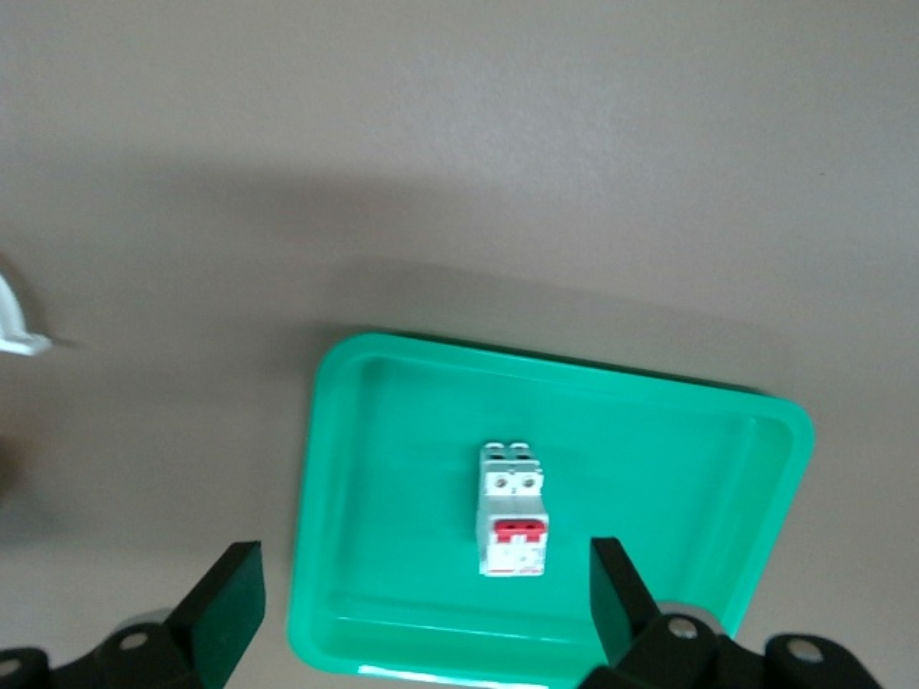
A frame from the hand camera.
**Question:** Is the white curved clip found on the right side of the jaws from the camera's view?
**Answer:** no

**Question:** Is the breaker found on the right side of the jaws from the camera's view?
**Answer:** yes

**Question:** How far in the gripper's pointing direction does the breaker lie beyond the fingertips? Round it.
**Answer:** 6 inches

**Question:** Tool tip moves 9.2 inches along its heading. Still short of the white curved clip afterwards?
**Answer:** no

